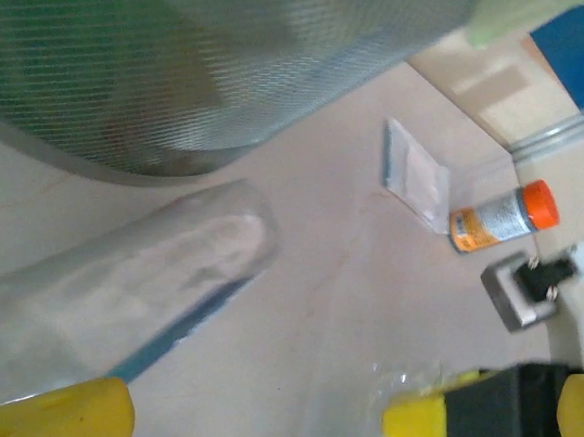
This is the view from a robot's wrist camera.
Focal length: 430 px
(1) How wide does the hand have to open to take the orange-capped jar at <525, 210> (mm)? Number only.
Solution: 46
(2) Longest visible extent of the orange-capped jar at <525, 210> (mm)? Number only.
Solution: 110
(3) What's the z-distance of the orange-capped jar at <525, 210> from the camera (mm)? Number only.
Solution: 432
